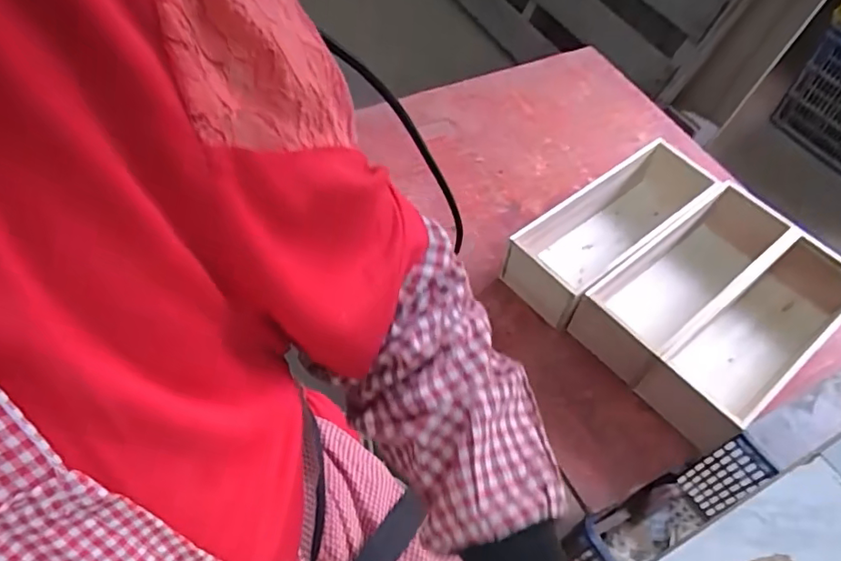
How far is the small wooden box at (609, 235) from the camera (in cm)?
83.4
